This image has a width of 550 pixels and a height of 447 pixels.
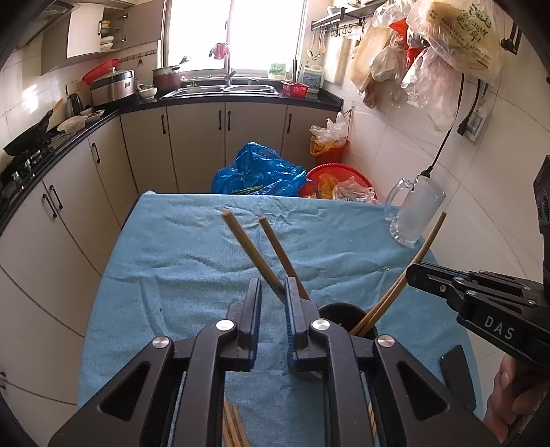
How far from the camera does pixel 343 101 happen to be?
106.3 centimetres

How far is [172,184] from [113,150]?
1.744ft

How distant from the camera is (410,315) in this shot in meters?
0.298

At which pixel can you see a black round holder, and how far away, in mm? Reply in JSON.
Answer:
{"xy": [339, 311], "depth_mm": 203}

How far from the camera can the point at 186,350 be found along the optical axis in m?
0.065

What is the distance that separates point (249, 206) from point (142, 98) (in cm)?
132.6

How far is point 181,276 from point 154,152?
124.5 cm

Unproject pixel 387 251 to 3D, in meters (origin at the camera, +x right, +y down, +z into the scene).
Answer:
(0.242, 0.046, 0.399)

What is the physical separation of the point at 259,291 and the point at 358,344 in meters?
0.057

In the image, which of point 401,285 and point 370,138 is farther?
point 370,138

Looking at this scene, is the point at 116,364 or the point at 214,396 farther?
the point at 116,364

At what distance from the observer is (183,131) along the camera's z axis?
1126 mm

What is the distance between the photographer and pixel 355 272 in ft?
1.159

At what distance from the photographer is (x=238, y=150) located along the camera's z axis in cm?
127.5

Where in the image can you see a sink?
[223, 89]

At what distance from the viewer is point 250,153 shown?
0.787 meters

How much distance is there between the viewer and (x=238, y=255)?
35.2 cm

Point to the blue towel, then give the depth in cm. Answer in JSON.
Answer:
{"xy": [193, 248], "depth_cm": 35.0}

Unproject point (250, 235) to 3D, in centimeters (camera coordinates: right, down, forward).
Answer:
(-4.2, 1.1, 38.7)

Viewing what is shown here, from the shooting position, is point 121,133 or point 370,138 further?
point 121,133
